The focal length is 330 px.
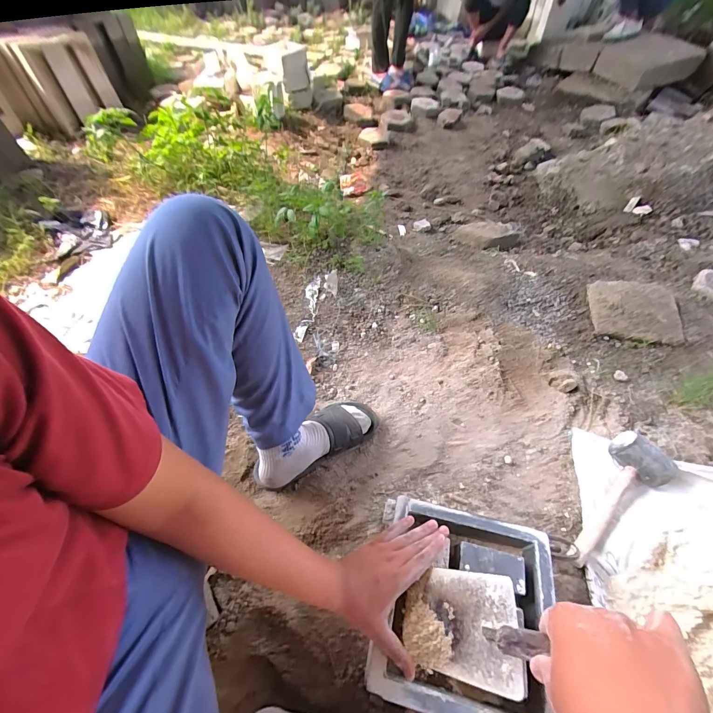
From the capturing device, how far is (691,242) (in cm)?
114.8

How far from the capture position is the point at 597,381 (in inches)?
31.79

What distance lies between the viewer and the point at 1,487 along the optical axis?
0.593 feet

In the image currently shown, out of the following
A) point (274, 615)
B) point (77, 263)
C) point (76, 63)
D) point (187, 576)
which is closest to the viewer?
point (187, 576)

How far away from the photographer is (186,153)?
1.23 metres

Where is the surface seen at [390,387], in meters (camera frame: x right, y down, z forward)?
(0.087, 0.078, 0.840)

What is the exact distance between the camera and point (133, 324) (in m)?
0.38

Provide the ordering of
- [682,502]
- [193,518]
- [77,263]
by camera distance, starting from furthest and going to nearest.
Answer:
1. [77,263]
2. [682,502]
3. [193,518]

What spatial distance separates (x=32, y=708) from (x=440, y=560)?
0.46 meters

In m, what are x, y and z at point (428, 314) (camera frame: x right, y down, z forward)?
(0.209, -0.123, 0.964)

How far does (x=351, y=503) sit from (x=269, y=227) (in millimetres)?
879

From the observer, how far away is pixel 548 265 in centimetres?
113.6

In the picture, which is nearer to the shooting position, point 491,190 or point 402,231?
point 402,231

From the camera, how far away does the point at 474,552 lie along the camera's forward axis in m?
0.51

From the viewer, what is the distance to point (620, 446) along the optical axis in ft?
2.16

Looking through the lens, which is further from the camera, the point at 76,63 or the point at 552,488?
the point at 76,63

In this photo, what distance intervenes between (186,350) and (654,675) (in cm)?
48.1

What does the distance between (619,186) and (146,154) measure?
1982 mm

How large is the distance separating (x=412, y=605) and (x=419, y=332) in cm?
63.8

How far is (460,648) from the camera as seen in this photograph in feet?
1.33

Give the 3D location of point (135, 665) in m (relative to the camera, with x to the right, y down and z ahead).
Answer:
(-0.196, 0.275, 0.294)

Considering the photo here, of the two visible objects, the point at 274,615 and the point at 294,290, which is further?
the point at 294,290

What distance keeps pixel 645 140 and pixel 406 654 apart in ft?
7.04
